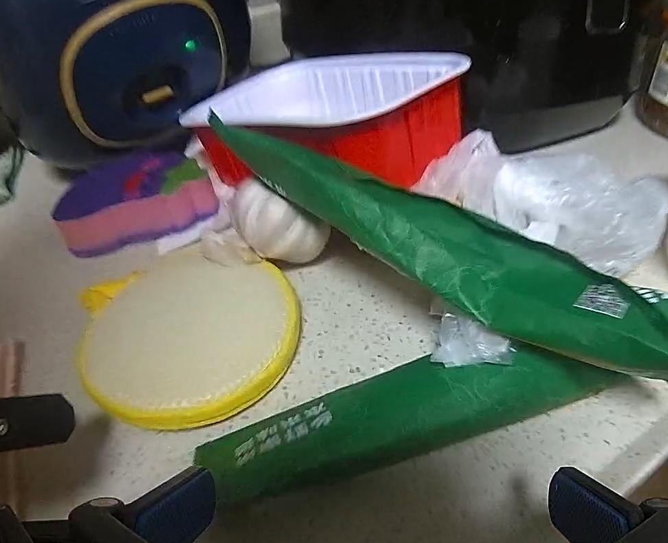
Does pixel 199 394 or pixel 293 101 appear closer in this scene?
pixel 199 394

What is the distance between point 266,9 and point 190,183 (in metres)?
0.372

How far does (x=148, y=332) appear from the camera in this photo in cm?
24.0

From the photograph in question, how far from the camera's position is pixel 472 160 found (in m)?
0.273

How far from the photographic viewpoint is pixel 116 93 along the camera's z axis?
0.318m

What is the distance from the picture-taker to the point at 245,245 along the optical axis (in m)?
0.272

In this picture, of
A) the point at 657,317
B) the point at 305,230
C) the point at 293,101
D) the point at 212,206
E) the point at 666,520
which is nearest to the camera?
the point at 666,520

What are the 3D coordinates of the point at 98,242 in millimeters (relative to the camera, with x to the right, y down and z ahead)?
(-154, -23, 312)

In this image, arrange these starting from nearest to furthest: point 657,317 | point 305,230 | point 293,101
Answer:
point 657,317 → point 305,230 → point 293,101

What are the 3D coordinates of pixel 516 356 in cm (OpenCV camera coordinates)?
(7.1, 3.2, 18.9)

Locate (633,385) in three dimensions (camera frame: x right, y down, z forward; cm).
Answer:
(14.0, 5.0, 20.7)

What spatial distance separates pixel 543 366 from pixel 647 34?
1.091ft

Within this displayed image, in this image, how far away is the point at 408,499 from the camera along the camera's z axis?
0.181 meters

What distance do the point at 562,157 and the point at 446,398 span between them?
17.3cm

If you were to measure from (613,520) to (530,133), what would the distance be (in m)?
0.322

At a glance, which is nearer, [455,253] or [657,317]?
[657,317]

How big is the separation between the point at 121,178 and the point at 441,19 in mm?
233

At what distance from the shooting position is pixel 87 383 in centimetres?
21.8

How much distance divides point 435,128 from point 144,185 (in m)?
0.182

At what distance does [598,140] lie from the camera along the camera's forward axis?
391 millimetres

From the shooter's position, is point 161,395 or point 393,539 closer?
point 393,539

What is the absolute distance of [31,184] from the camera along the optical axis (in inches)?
16.68

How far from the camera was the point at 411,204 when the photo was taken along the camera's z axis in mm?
212
